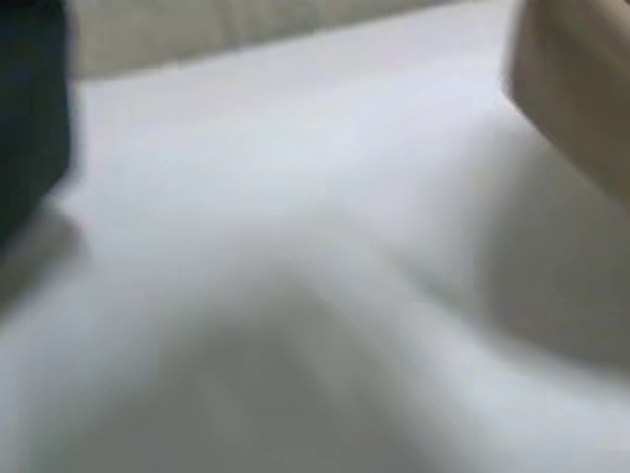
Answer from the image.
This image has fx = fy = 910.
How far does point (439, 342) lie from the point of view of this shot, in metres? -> Its depth is about 0.207 metres.
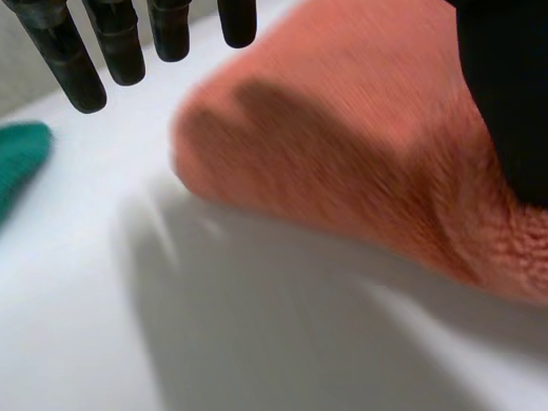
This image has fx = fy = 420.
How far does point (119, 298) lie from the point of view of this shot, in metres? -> Its depth is about 0.193 metres.
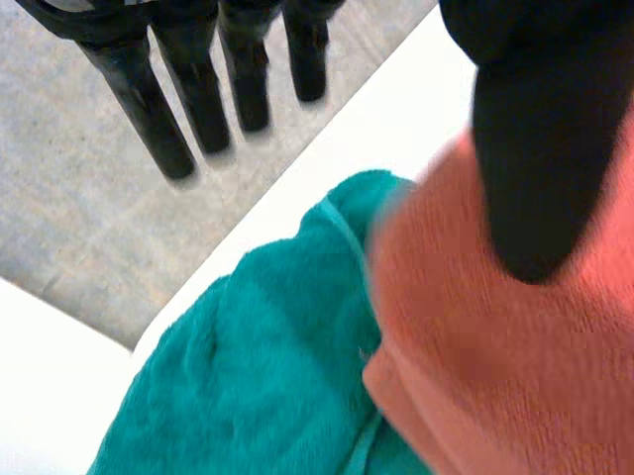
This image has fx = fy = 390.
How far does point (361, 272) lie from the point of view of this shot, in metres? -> Its depth is about 0.210 metres.
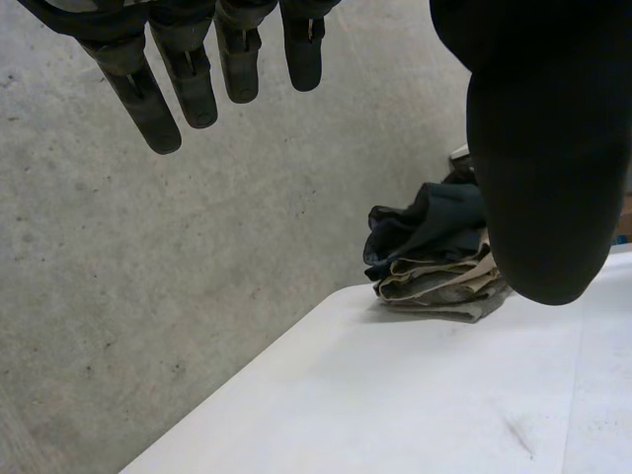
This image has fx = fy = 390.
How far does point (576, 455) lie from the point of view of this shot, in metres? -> Its depth is about 0.297 metres.
